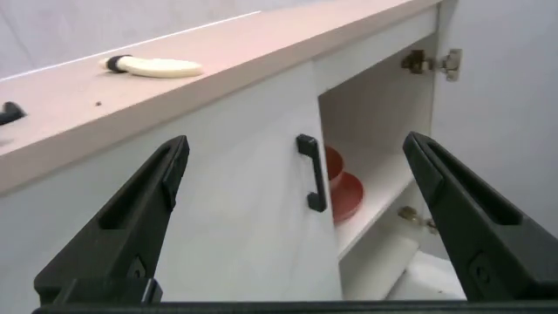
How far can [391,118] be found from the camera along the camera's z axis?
0.69 metres

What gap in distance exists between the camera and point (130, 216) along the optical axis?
0.280 feet

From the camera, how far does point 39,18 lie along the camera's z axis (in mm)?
569

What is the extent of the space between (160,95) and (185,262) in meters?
0.15

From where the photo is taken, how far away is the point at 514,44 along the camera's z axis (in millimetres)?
482

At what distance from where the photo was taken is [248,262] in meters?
0.31

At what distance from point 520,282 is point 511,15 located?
1.938 ft

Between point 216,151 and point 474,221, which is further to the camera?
point 216,151

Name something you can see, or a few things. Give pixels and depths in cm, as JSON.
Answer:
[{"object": "black handle", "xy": [318, 172], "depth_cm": 33.1}]

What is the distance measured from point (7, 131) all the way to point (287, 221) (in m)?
0.26

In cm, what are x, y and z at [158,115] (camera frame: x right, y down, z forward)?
(-8.3, -3.2, 19.5)

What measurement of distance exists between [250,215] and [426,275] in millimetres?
800

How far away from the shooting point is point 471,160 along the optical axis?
0.61 meters

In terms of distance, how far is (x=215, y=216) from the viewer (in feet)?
0.86

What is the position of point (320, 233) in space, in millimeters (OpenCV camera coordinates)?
(60, 102, 399)

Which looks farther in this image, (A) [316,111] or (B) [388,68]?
(B) [388,68]

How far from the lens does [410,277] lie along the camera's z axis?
857 millimetres
